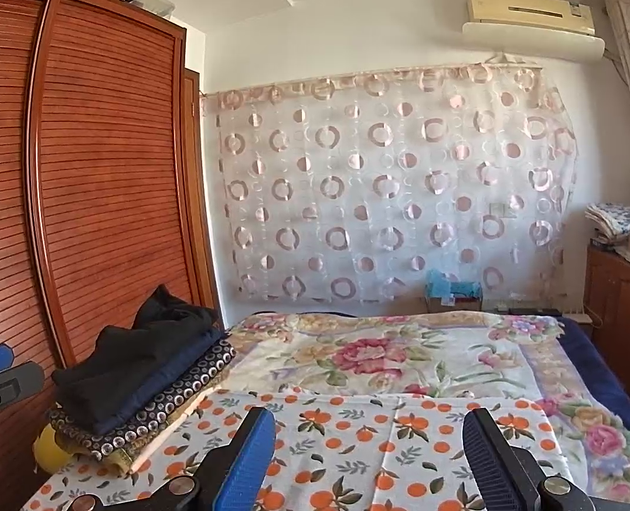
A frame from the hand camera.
Query: Report the point-to-point distance between the spot at (360, 39) and the spot at (298, 127). (Unit: m) Answer in a sentence.
Result: From the spot at (360, 39) to the spot at (298, 127) it is 0.74 metres.
Query: So how far away from us is the spot at (298, 127) in this picture? (Unit: m) Answer in a sentence.
Result: The image puts the spot at (298, 127) at a depth of 2.27 metres.
Query: Depth estimate for the spot at (245, 205), please. (Unit: m) Answer in a sentence.
Result: By my estimate, the spot at (245, 205) is 2.44 metres from the camera.
Query: i need the depth for the spot at (354, 134)
(Unit: m) Answer in a sentence.
Result: The range from the camera to the spot at (354, 134) is 2.19 metres.
Query: Which one is less deep in the scene, the spot at (360, 39) or the spot at (113, 283)? Answer in a sentence.
Result: Of the spot at (113, 283) and the spot at (360, 39), the one nearer the lens is the spot at (113, 283).
